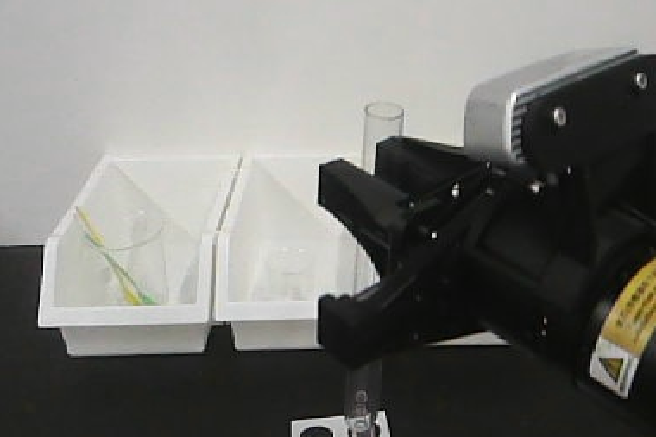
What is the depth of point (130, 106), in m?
0.945
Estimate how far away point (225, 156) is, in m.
0.965
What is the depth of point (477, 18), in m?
0.918
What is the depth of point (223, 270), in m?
0.801
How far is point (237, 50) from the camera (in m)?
0.923
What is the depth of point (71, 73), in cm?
93.6
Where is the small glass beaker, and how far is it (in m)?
(290, 268), 0.944 m
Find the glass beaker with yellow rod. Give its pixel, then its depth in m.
(133, 244), 0.985 m
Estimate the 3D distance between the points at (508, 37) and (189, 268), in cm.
44.1
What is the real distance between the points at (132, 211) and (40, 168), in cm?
11.9
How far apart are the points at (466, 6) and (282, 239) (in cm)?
34.6
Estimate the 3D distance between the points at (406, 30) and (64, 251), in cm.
41.4
